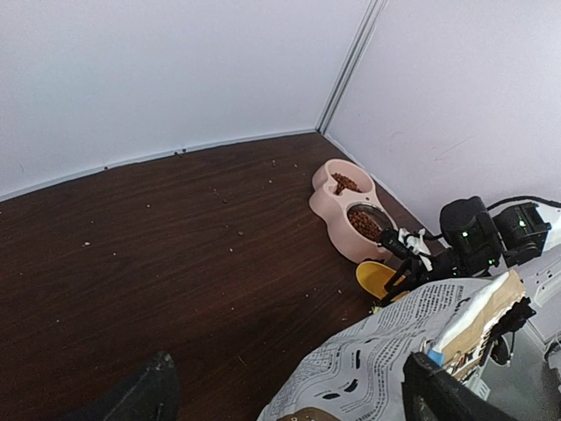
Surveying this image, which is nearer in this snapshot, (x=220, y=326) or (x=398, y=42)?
(x=220, y=326)

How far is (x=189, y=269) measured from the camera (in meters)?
0.450

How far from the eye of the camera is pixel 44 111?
383 mm

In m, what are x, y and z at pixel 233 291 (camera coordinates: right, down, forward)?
(-0.085, 0.113, 0.450)

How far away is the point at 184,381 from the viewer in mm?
328

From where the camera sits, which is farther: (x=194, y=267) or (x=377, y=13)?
(x=377, y=13)

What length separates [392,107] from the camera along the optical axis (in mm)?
788

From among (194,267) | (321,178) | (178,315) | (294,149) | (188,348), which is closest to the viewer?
(188,348)

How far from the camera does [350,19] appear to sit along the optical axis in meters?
0.699

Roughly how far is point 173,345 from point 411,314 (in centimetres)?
30.7

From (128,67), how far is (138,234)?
31.4cm

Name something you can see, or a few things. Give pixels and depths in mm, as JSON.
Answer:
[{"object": "dark wooden table", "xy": [175, 245], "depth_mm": 471}]

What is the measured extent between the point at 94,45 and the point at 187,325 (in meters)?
0.492

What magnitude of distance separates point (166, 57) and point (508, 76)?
777 millimetres

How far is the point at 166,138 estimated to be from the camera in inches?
24.57

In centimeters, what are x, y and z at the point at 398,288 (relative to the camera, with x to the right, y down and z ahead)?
(17.9, 11.2, 44.9)

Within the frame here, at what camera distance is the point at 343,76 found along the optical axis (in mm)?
846

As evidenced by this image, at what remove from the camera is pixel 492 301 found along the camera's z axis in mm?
214
